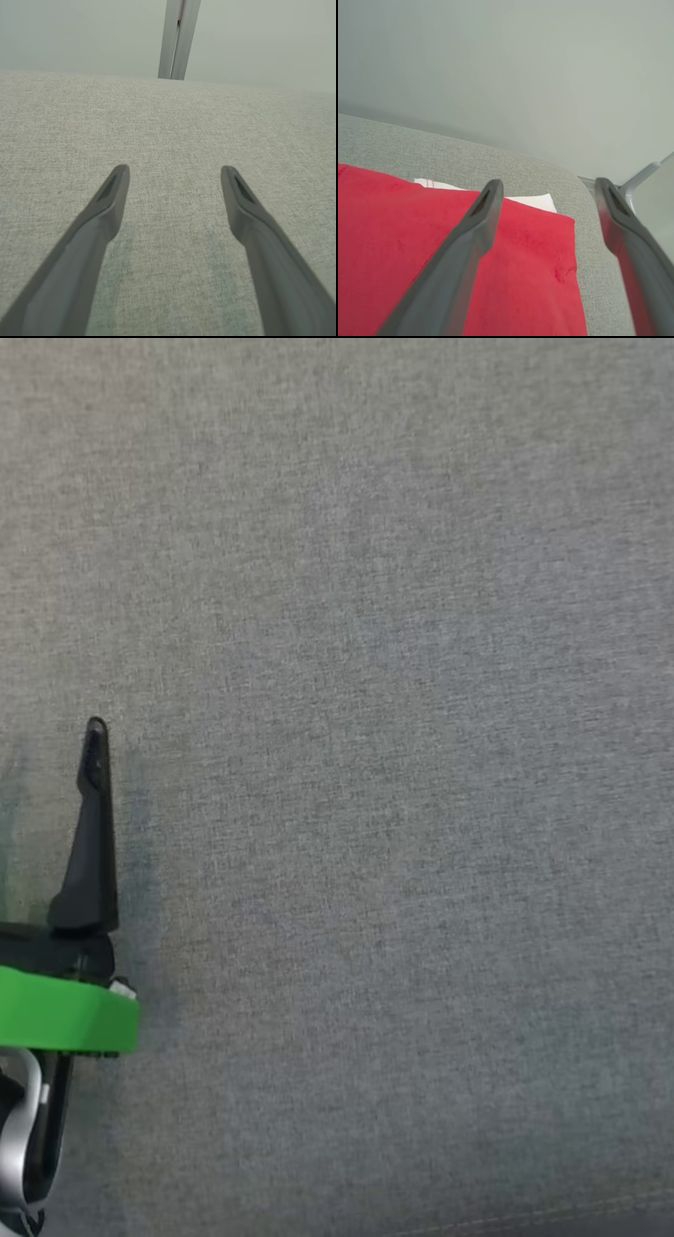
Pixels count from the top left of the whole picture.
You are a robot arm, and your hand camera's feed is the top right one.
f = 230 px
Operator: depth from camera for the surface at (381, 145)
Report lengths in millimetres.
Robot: About 263 mm.
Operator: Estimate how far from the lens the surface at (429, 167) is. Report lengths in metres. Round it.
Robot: About 0.26 m.
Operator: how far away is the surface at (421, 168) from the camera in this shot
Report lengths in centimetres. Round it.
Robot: About 26 cm.
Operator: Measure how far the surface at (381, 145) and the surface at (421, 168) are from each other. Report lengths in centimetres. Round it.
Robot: About 5 cm.
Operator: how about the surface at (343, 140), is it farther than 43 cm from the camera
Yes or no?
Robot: No.
